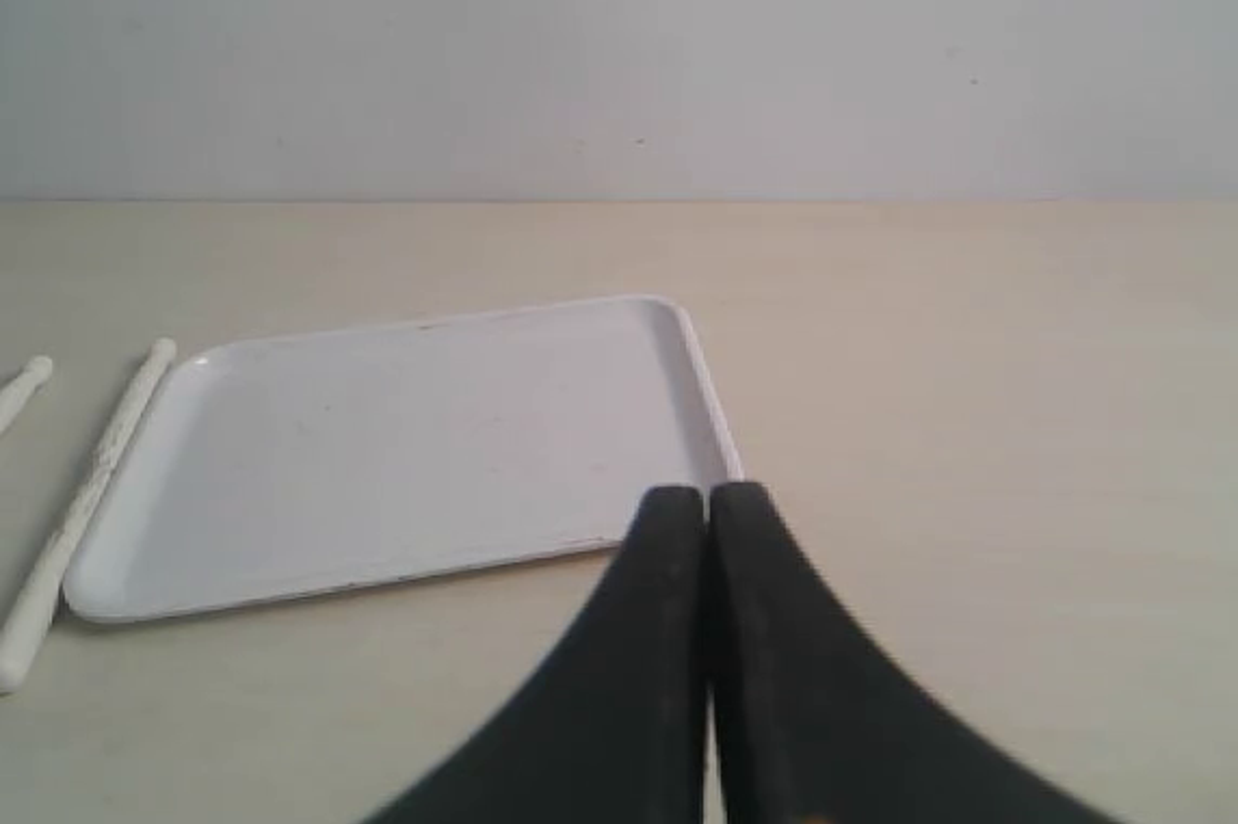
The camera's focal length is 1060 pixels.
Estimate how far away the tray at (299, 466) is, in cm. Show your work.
True size ≈ 26.7 cm
Opposite edges: (106, 495), (716, 398)
Size in pixels = √((716 - 106)² + (495 - 398)²) = 618 px
Distance = focal length · true size / size in pixels = 1060 · 26.7 / 618 = 45.8 cm
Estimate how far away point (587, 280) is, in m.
0.61
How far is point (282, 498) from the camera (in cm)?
44.5
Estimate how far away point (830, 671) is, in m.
0.08
